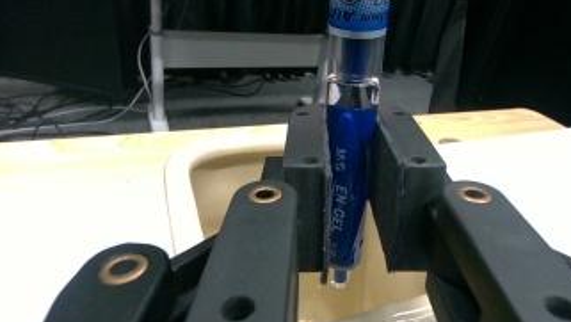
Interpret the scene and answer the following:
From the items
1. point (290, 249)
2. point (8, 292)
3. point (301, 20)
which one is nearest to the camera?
point (290, 249)

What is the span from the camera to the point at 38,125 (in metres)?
1.499

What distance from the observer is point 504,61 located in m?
1.317

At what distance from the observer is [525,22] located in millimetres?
1239

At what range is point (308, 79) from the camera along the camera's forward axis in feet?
7.555

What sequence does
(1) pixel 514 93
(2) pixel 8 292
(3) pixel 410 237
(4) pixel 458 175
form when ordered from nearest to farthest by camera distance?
(3) pixel 410 237
(2) pixel 8 292
(4) pixel 458 175
(1) pixel 514 93

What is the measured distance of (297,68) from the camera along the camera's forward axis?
2.269m

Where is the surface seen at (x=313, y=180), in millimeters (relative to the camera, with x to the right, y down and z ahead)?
(6, 4, 82)

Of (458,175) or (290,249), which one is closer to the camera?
(290,249)

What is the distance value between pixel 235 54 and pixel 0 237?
1464 millimetres

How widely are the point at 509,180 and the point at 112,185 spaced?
1.137 feet

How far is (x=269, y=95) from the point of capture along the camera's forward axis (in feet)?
6.684

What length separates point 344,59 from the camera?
96mm

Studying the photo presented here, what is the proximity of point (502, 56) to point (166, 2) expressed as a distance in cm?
131.0

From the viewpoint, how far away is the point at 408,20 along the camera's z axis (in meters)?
2.350

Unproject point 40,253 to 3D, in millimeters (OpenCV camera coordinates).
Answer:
(-142, 54, 238)

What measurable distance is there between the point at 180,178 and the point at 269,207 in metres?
0.048

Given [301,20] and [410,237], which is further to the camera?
[301,20]

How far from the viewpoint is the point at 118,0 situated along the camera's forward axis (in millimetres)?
1390

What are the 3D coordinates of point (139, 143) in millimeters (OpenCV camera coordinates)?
(-128, -16, 354)

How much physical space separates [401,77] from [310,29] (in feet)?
2.900

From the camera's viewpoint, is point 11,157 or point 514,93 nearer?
point 11,157

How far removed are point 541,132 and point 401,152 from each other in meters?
0.487
